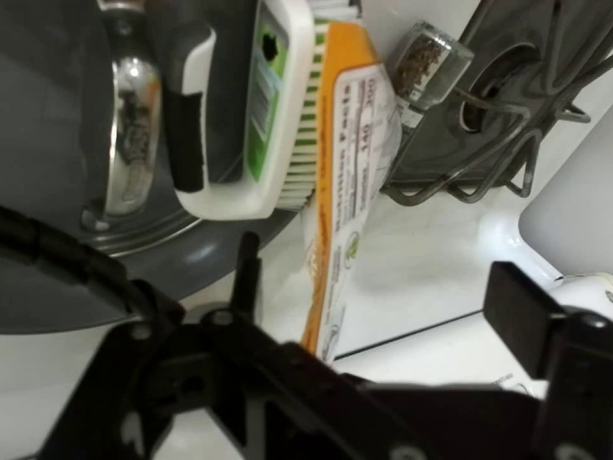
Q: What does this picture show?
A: A robot gripper is over a white stovetop with a scrub brush on a dark pan or lid, an orange and white food package, a small glass jar and a burner grate.
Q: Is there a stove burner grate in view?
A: Yes, a dark metal burner grate is at the upper right.
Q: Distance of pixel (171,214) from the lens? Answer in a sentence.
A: Seen from the camera, pixel (171,214) lies at a depth of 216 mm.
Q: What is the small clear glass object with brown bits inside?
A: A small glass jar
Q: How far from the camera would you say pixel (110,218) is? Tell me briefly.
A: The camera is separated from pixel (110,218) by 190 mm.
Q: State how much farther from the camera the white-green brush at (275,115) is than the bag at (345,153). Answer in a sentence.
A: Compared with the bag at (345,153), the white-green brush at (275,115) is farther from the lens by 27 mm.
